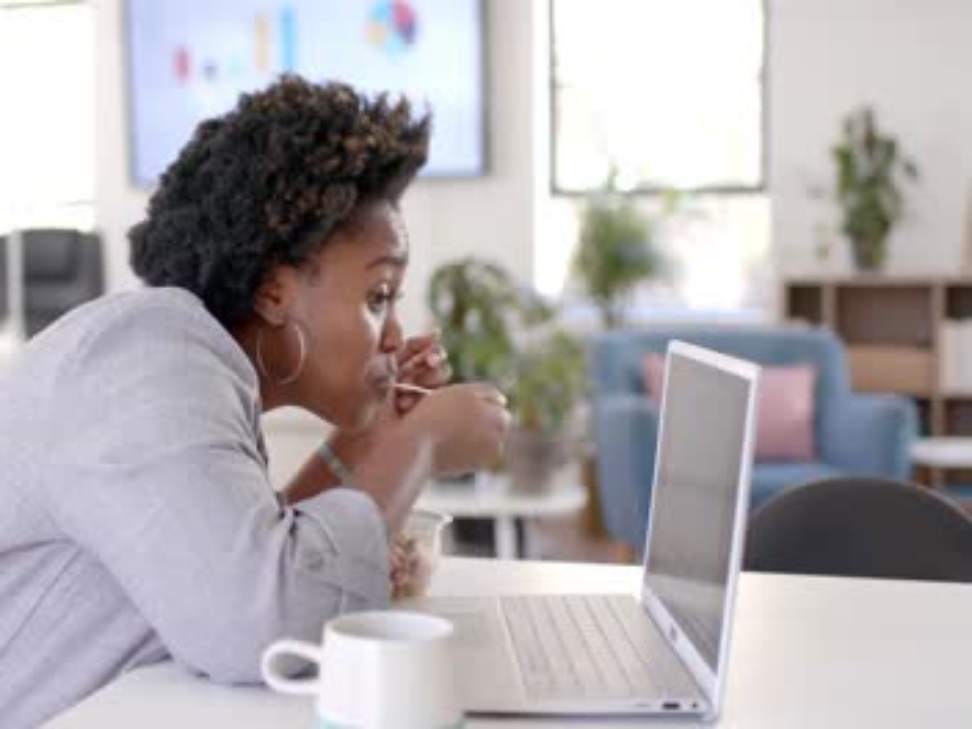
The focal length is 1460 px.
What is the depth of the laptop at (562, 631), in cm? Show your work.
Edge pixels: (672, 341), (675, 717)
Actual span ≈ 28.0 cm
Apparent span = √((675 − 672)² + (717 − 341)²) = 376 px
Distance from the camera = focal length × actual span ÷ apparent span = 1460 × 28.0 ÷ 376 = 108.7 cm
